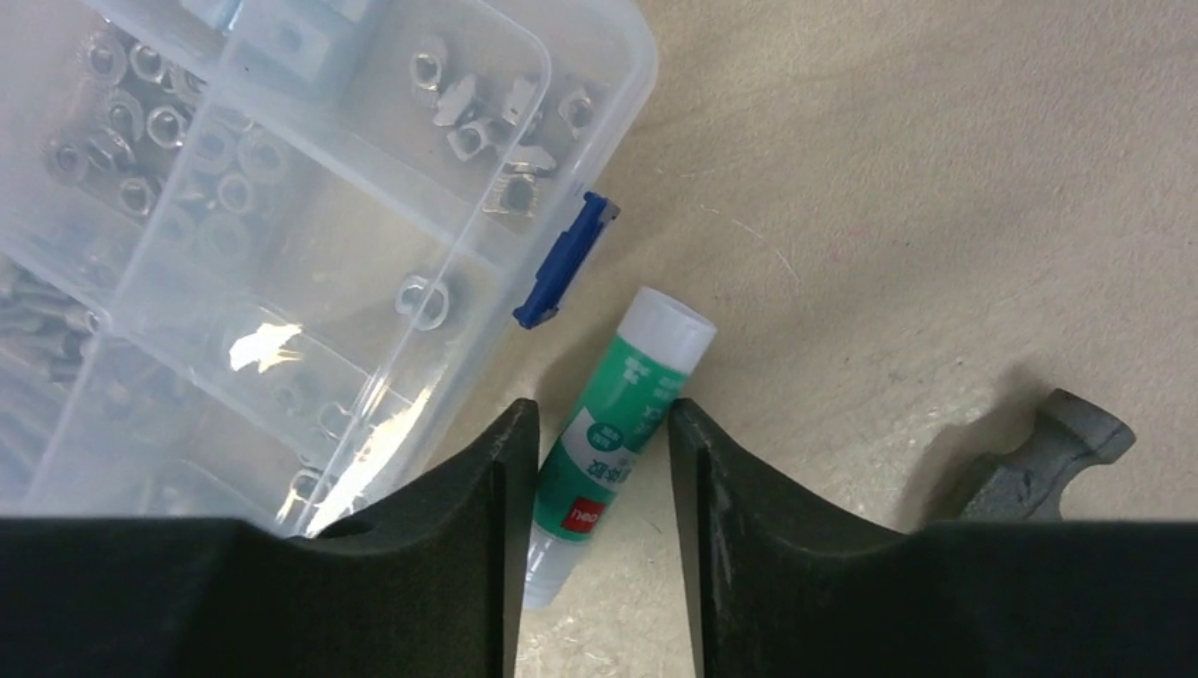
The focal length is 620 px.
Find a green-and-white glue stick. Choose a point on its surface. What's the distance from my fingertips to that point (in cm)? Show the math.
Where the fingertips would meet: pixel (602, 456), depth: about 14.8 cm
Green-and-white glue stick: pixel (623, 410), depth: about 13.7 cm
Ahead = object depth - fingertip depth = 13.7 - 14.8 = -1.1 cm
Right of the fingertips: about 0.5 cm
Down from the fingertips: about -1.2 cm
Straight-line distance = sqrt(ahead^2 + right^2 + down^2) = sqrt((-1.1)^2 + 0.5^2 + (-1.2)^2) = 1.7 cm
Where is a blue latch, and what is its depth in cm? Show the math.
Location: (565, 257)
Edge pixels: (524, 328), (605, 197)
Size in the image = sqrt((605 - 524)^2 + (328 - 197)^2) = 154 px
Actual size: about 2.7 cm
Distance = focal length * actual size / size in the image = 620 * 2.7 / 154 = 10.9 cm
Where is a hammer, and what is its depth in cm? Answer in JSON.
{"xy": [1039, 452], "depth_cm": 13.3}
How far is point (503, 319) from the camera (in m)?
0.15
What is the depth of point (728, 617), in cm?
7.9
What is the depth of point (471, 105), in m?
0.14
